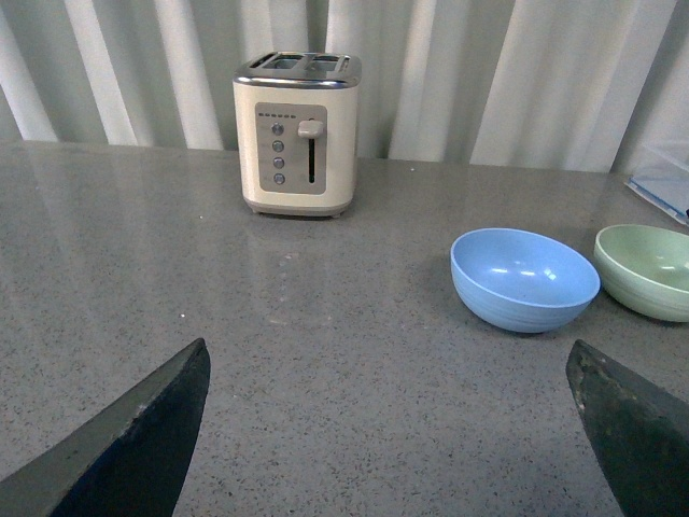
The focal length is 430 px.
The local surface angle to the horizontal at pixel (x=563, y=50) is 87°.
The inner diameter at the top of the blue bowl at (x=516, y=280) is 12.8 cm.
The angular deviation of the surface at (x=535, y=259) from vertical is 24°.
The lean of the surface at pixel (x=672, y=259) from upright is 34°.
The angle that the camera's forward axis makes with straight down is 59°.
